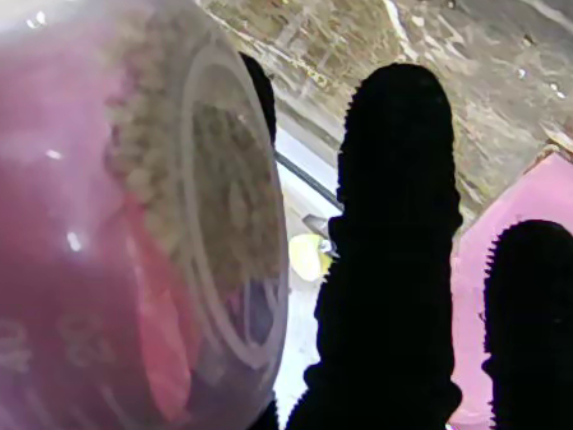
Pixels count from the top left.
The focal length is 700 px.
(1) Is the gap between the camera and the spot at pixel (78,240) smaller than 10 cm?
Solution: Yes
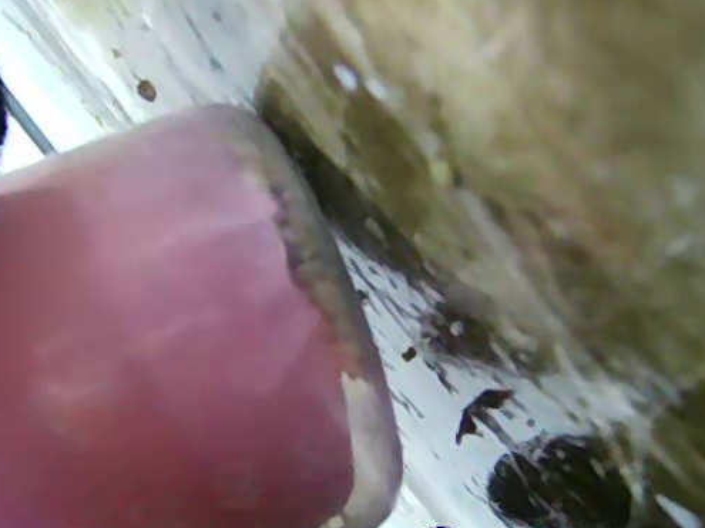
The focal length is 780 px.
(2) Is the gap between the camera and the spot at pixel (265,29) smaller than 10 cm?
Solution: Yes
